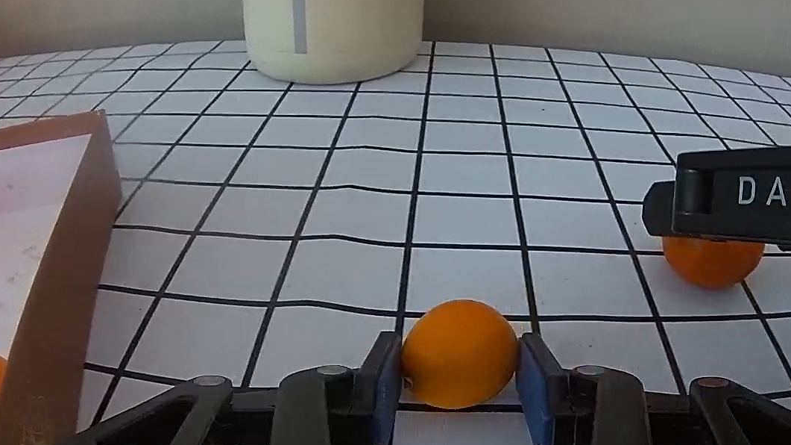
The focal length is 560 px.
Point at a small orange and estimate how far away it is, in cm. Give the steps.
Pixel: (462, 351)
Opposite edges: (410, 381), (510, 326)
Apparent size = √((510 - 410)² + (381 - 326)²) = 114 px
True size ≈ 3.1 cm
Distance = focal length · true size / apparent size = 560 · 3.1 / 114 = 15.2 cm
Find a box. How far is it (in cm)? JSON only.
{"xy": [15, 281], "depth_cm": 18.0}
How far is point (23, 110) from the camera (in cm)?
32.5
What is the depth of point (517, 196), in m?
0.261
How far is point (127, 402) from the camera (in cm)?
14.8
